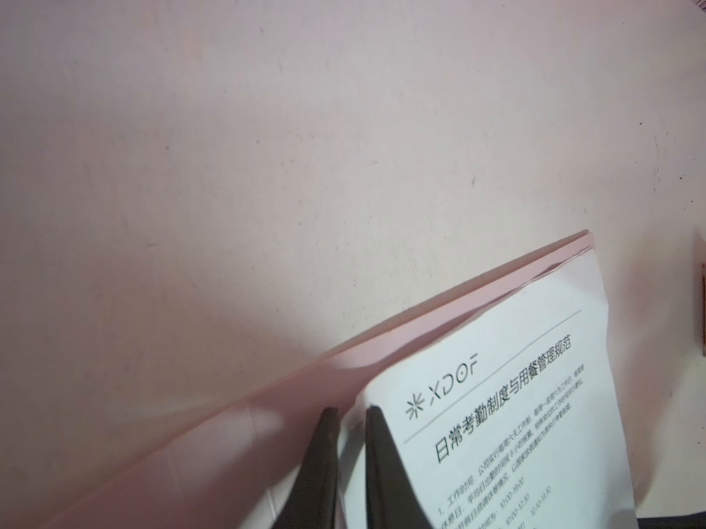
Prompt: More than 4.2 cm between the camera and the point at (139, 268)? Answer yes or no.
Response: yes

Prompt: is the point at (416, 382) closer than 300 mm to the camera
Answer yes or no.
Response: yes

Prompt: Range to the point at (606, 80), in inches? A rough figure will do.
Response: 9

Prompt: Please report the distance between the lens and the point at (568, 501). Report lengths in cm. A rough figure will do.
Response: 18

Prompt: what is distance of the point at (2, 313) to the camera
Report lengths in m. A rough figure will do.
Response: 0.06

